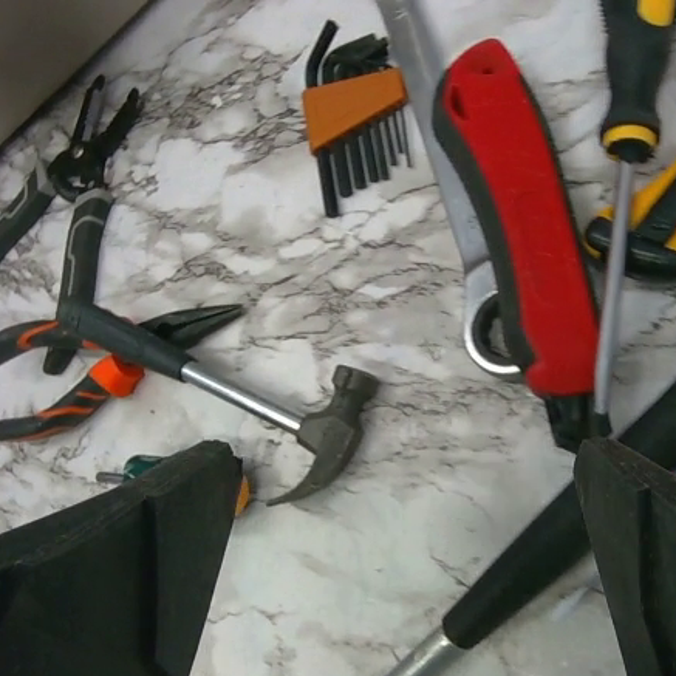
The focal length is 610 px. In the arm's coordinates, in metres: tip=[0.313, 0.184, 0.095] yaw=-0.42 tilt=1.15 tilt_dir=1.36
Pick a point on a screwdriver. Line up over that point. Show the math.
Screwdriver: pixel (638, 23)
Where the gripper would land: (507, 475)
Error right in the image ~ 0.063 m
Error up in the image ~ 0.144 m
Image right, in the arm's axes = (cos(yaw), sin(yaw)) = (cos(-0.42), sin(-0.42)) = (0.913, -0.408)
Image up, in the arm's axes = (-sin(yaw), cos(yaw)) = (0.408, 0.913)
Move = error right * image right + error up * image up = 0.063 * (0.913, -0.408) + 0.144 * (0.408, 0.913) = (0.116, 0.106) m
Goal = tip + move = (0.313, 0.184) + (0.116, 0.106) = (0.429, 0.290) m
Length of the move = sqrt(0.116**2 + 0.106**2) = 0.157 m
Lined up to begin with (within 0.02 m)? 0.157 >= 0.02, so no
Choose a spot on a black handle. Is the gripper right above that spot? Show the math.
Black handle: pixel (36, 194)
Where the gripper would land: (507, 475)
Error right in the image ~ -0.277 m
Error up in the image ~ 0.174 m
Image right, in the arm's axes = (cos(yaw), sin(yaw)) = (cos(-0.42), sin(-0.42)) = (0.913, -0.408)
Image up, in the arm's axes = (-sin(yaw), cos(yaw)) = (0.408, 0.913)
Move = error right * image right + error up * image up = -0.277 * (0.913, -0.408) + 0.174 * (0.408, 0.913) = (-0.182, 0.272) m
Goal = tip + move = (0.313, 0.184) + (-0.182, 0.272) = (0.131, 0.456) m
Length of the move = sqrt((-0.182)**2 + 0.272**2) = 0.327 m
Lined up (within 0.02 m)? 0.327 >= 0.02, so no
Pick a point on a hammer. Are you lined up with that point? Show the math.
Hammer: pixel (328, 432)
Where the gripper would land: (507, 475)
Error right in the image ~ -0.066 m
Error up in the image ~ 0.018 m
Image right, in the arm's axes = (cos(yaw), sin(yaw)) = (cos(-0.42), sin(-0.42)) = (0.913, -0.408)
Image up, in the arm's axes = (-sin(yaw), cos(yaw)) = (0.408, 0.913)
Move = error right * image right + error up * image up = -0.066 * (0.913, -0.408) + 0.018 * (0.408, 0.913) = (-0.053, 0.043) m
Goal = tip + move = (0.313, 0.184) + (-0.053, 0.043) = (0.260, 0.227) m
Length of the move = sqrt((-0.053)**2 + 0.043**2) = 0.068 m
Lined up (within 0.02 m)? 0.068 >= 0.02, so no
